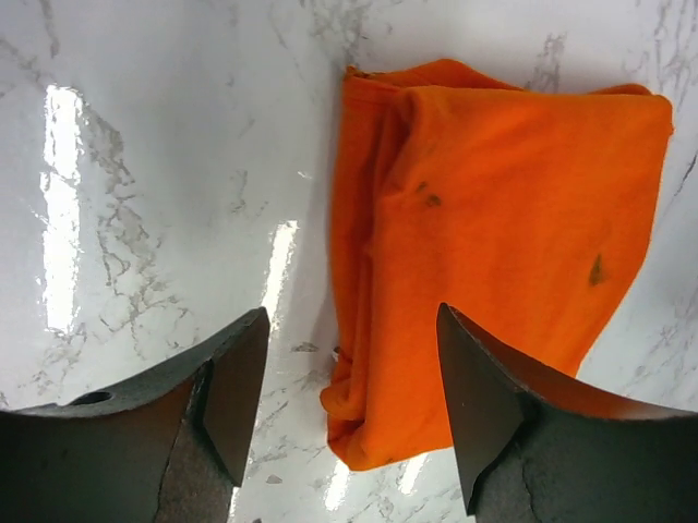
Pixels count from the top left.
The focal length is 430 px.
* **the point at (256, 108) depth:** 16.0 centimeters
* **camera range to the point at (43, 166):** 14.1 centimeters
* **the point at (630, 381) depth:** 37.4 centimeters
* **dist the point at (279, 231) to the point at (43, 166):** 8.6 centimeters
